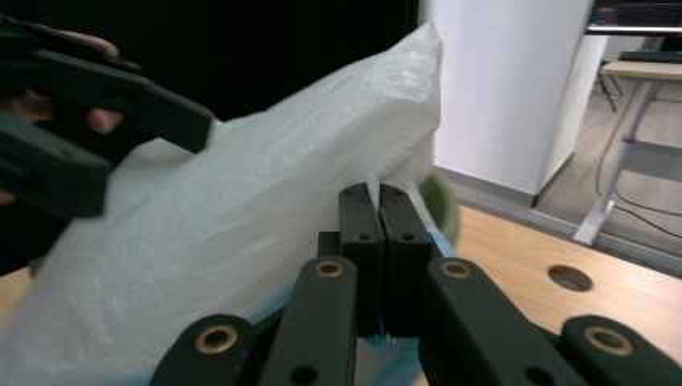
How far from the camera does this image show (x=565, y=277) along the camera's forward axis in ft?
1.440

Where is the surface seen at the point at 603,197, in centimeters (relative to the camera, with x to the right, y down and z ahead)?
(125.6, 2.1, 165.2)

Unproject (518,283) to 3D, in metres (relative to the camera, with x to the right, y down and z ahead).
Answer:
(0.220, 0.112, 0.429)

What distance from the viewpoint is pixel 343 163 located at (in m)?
0.132

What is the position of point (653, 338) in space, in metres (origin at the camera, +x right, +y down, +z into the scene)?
(0.321, 0.149, 0.356)

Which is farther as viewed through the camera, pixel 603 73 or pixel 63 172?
pixel 603 73

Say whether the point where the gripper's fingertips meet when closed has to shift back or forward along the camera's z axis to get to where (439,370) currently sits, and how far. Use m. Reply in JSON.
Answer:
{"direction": "back", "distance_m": 0.044}

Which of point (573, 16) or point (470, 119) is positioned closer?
point (573, 16)

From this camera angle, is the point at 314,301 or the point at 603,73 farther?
the point at 603,73

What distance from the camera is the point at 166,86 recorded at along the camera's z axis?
1168 millimetres

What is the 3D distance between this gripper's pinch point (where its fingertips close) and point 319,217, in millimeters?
26

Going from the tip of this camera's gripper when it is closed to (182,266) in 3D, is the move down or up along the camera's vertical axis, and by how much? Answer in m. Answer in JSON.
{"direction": "down", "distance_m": 0.021}

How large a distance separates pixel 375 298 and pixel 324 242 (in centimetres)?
1.9

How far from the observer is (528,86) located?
5.207 ft

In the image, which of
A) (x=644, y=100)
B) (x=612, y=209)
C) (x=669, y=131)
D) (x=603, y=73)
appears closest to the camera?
(x=603, y=73)

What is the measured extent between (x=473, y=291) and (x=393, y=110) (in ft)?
0.288

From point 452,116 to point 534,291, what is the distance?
5.155 feet

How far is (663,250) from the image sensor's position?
147.1cm

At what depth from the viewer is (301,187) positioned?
13.2 centimetres

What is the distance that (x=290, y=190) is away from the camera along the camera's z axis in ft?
0.433

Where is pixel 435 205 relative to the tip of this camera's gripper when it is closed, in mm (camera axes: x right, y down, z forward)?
(53, 2, 115)

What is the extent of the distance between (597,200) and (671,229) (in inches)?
12.23

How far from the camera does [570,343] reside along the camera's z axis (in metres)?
0.054

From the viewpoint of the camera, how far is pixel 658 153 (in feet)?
4.793

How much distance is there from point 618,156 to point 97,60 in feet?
6.372

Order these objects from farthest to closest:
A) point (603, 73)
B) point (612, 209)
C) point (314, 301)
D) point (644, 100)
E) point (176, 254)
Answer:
point (612, 209) → point (644, 100) → point (603, 73) → point (176, 254) → point (314, 301)

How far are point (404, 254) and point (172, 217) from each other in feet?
0.381
